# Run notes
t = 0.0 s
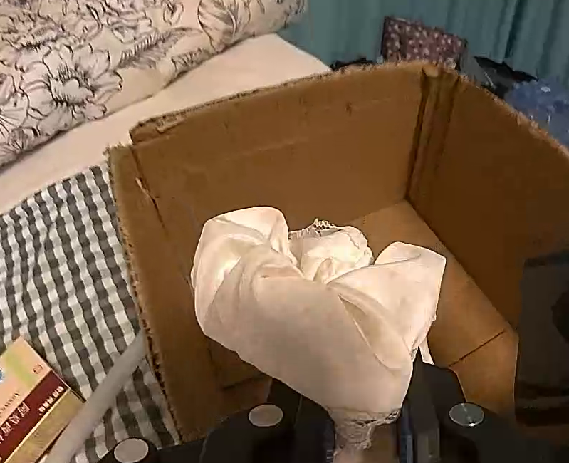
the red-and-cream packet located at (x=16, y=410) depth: 0.249 m
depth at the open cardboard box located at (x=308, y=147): 0.299 m
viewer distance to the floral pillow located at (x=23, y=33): 0.467 m
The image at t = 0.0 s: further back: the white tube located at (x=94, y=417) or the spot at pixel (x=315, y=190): the spot at pixel (x=315, y=190)
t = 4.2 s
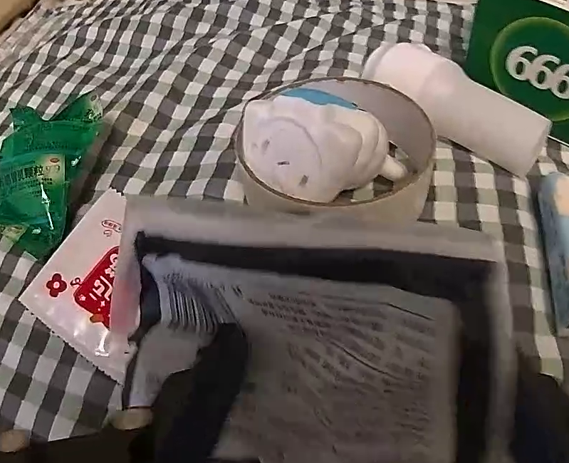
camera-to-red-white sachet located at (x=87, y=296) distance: 0.162 m
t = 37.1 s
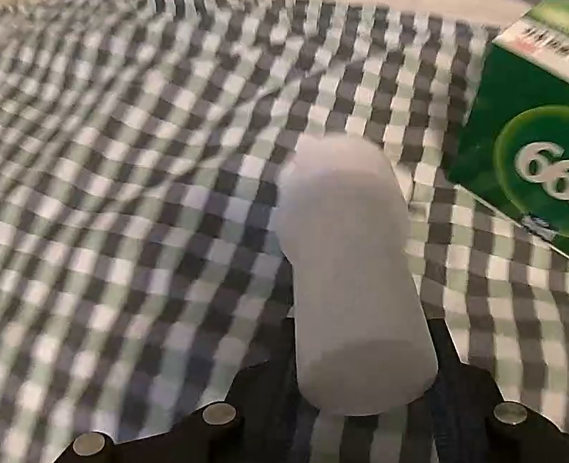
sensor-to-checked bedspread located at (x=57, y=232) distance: 0.179 m
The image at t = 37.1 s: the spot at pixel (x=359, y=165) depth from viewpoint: 0.126 m
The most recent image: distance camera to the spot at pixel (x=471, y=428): 0.070 m
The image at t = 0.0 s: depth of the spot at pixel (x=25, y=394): 0.258 m
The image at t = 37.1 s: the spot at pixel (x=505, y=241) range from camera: 0.162 m
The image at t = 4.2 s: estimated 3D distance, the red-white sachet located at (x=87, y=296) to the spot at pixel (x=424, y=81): 0.176 m
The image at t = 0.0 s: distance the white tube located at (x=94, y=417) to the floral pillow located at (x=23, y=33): 0.484 m
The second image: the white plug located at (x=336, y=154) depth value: 0.148 m
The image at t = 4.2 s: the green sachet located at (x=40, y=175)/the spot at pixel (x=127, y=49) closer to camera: the green sachet located at (x=40, y=175)
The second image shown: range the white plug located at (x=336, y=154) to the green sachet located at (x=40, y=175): 0.137 m
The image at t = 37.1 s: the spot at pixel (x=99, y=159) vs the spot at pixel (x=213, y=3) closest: the spot at pixel (x=99, y=159)
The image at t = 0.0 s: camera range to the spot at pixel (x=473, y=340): 0.291 m
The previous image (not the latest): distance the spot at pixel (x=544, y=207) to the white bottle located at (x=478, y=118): 0.053 m
